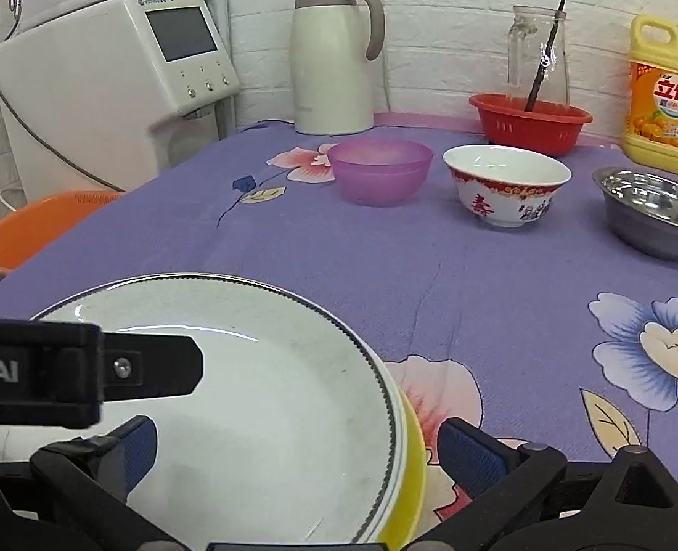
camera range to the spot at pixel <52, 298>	12 inches.
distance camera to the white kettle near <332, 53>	24 inches.
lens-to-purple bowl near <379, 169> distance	15 inches.
